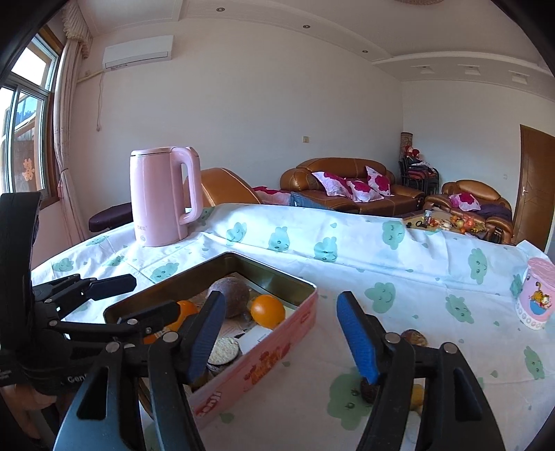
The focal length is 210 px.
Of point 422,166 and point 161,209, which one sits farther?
point 422,166

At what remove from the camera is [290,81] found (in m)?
2.200

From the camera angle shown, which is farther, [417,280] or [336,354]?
[417,280]

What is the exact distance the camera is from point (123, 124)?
1498 mm

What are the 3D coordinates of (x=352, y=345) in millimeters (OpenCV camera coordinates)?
(33, 49, 85)

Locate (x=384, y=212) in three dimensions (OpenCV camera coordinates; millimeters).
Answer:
(1220, -313, 2260)

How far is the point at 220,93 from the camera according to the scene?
1.892m

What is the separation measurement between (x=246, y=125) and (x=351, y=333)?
8.242ft

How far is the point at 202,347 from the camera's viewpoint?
3.02 inches

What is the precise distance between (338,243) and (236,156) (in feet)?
7.174

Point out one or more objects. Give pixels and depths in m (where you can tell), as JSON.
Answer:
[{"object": "small orange", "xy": [268, 311], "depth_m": 0.210}, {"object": "pink cup", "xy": [536, 298]}]

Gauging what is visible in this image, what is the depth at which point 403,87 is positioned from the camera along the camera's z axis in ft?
10.144

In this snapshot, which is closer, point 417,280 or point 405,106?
point 417,280

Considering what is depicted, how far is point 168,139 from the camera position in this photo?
1816 mm

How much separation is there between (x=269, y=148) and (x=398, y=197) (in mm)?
1868

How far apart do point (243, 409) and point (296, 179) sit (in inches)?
94.80

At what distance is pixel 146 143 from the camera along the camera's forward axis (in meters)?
1.705

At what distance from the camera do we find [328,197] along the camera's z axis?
206.8 cm
